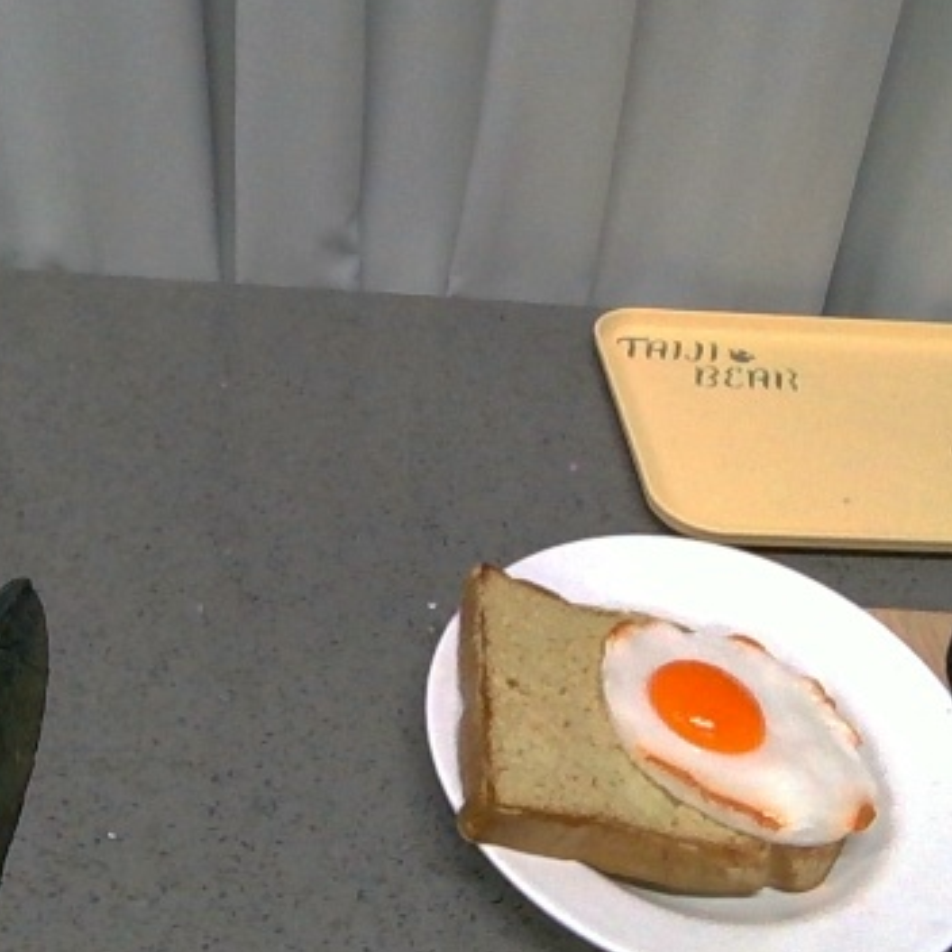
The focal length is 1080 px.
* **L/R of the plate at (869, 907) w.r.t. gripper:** Right
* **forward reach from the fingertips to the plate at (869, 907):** 0.14m
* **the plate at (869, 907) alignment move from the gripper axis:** Right by 0.15m, down by 0.24m
